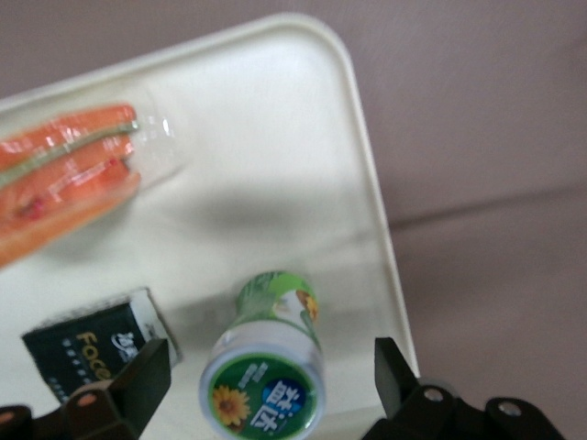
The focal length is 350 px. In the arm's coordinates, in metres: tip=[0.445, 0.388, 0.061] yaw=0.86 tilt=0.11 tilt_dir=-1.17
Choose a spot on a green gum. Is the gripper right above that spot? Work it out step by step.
Green gum: at (265, 385)
Going straight down, the gripper lands at: (275, 341)
Gap right in the picture ≈ -0.002 m
Gap up in the picture ≈ -0.011 m
Picture right, in the arm's axes = (cos(yaw), sin(yaw)) = (cos(0.86), sin(0.86)) = (0.652, 0.758)
Picture up, in the arm's axes = (-sin(yaw), cos(yaw)) = (-0.758, 0.652)
Move = gap right × picture right + gap up × picture up = -0.002 × (0.652, 0.758) + (-0.011) × (-0.758, 0.652) = (0.007, -0.009) m
Goal = tip + move = (0.445, 0.388) + (0.007, -0.009) = (0.452, 0.379) m
Distance to move = √(0.007² + (-0.009)²) = 0.011 m
Lined up (within 0.02 m)? 0.011 < 0.02, so yes
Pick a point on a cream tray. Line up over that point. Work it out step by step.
Cream tray: at (274, 137)
Going straight down, the gripper lands at: (275, 341)
Gap right in the picture ≈ -0.005 m
Gap up in the picture ≈ 0.088 m
Picture right, in the arm's axes = (cos(yaw), sin(yaw)) = (cos(0.86), sin(0.86)) = (0.652, 0.758)
Picture up, in the arm's axes = (-sin(yaw), cos(yaw)) = (-0.758, 0.652)
Move = gap right × picture right + gap up × picture up = -0.005 × (0.652, 0.758) + 0.088 × (-0.758, 0.652) = (-0.070, 0.054) m
Goal = tip + move = (0.445, 0.388) + (-0.070, 0.054) = (0.375, 0.442) m
Distance to move = √((-0.070)² + 0.054²) = 0.088 m
Lined up to begin with (within 0.02 m)? 0.088 ≥ 0.02, so no
